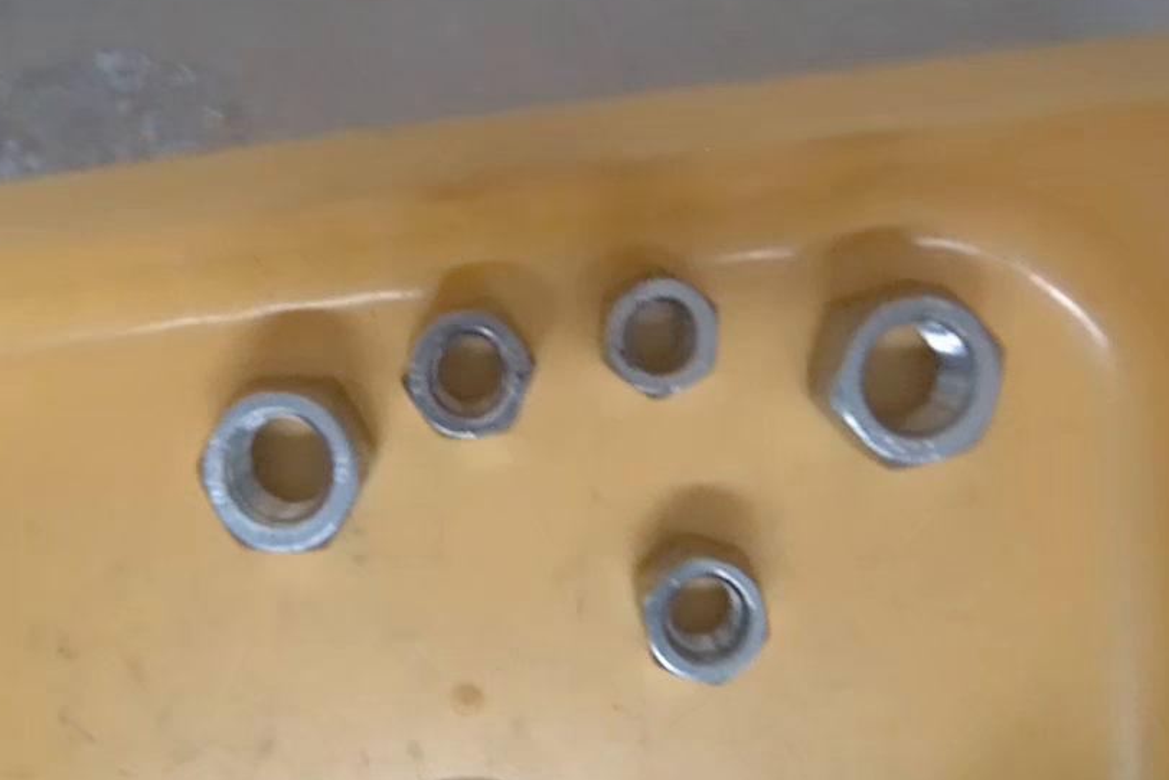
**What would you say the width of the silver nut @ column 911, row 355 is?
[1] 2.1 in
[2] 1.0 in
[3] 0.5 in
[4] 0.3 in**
2

